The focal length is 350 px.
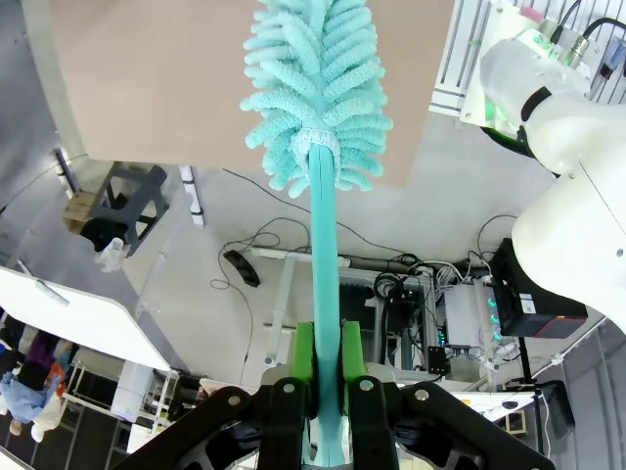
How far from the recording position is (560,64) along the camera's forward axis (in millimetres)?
403

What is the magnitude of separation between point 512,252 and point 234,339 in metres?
2.562

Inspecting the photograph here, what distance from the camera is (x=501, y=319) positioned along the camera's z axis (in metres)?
1.659

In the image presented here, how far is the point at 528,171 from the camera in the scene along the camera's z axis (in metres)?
1.443

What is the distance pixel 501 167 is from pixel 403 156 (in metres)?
1.188

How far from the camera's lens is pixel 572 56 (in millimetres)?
409

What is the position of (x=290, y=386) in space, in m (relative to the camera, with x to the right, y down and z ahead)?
(-0.008, 0.045, 0.105)

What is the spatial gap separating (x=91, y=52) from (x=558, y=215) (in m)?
0.662

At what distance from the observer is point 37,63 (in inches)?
49.84

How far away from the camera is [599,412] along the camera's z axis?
2120mm

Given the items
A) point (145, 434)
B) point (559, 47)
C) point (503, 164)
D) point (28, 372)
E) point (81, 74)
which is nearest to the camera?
point (559, 47)

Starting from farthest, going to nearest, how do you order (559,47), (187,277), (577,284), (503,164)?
(187,277) > (503,164) > (559,47) > (577,284)

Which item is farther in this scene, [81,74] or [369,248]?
[369,248]

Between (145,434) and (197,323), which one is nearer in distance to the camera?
(197,323)

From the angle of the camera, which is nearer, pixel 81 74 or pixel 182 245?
pixel 81 74

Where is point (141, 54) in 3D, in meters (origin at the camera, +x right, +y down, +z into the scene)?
(-0.260, -0.275, 0.426)

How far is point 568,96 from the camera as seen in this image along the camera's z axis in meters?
0.331

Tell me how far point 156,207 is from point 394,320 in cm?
147.9

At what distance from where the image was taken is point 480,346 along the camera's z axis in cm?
180.0

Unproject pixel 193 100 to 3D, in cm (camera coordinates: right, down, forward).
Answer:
(-18.8, -21.2, 48.4)

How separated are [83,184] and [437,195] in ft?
6.934

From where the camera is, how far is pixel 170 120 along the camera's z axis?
20.24 inches

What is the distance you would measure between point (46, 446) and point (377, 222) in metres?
7.926
